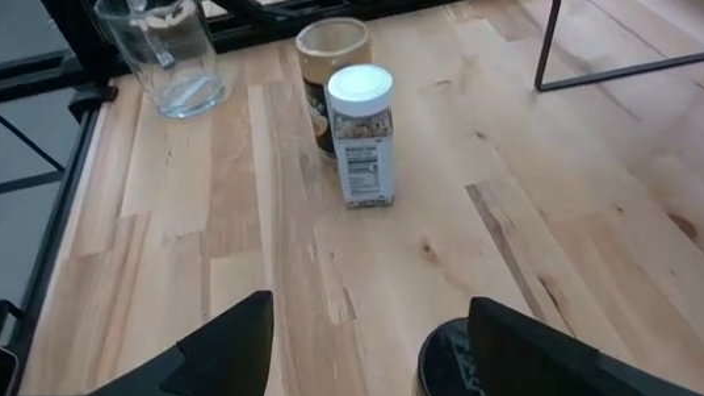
* **the white-lidded jar at pixel (360,86) width across:** 4 centimetres.
* **the white-lidded jar at pixel (360,86) real-world length:** 11 centimetres.
* **range to the white-lidded jar at pixel (360,86):** 29 centimetres.
